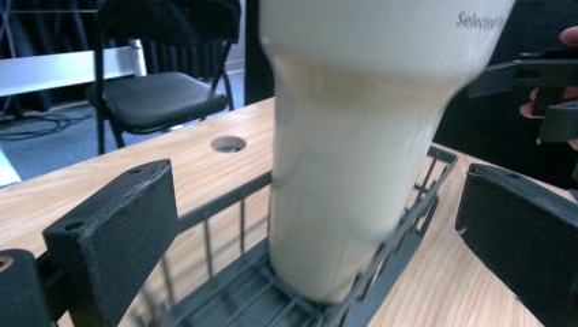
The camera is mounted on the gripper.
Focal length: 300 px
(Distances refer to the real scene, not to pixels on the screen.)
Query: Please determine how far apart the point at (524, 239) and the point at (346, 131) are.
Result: around 7.1 centimeters
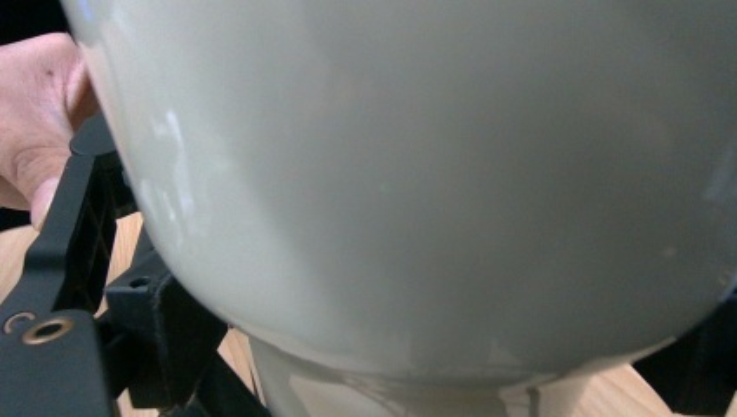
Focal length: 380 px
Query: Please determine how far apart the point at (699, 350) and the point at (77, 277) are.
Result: around 12.7 centimeters
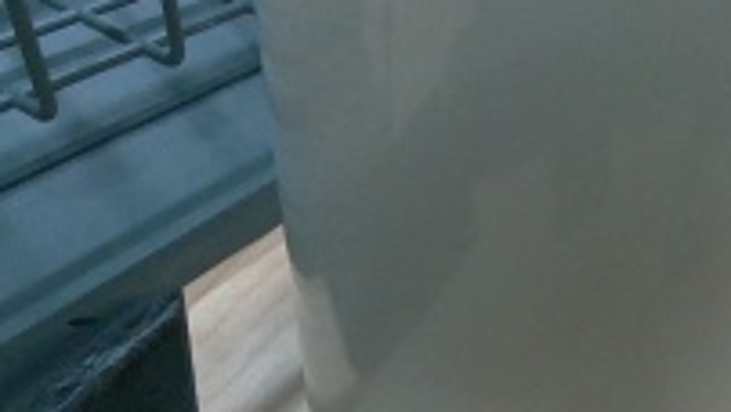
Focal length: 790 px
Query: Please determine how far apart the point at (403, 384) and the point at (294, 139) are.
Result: around 2.7 centimeters
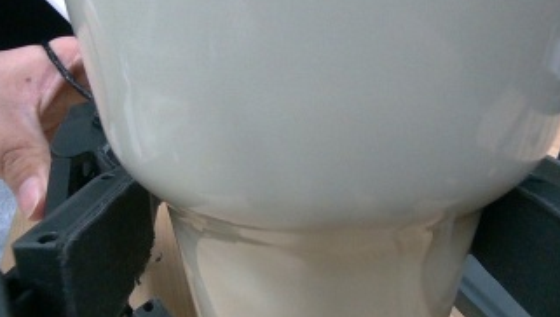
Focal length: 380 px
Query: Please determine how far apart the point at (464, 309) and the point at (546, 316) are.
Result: around 14.7 centimeters
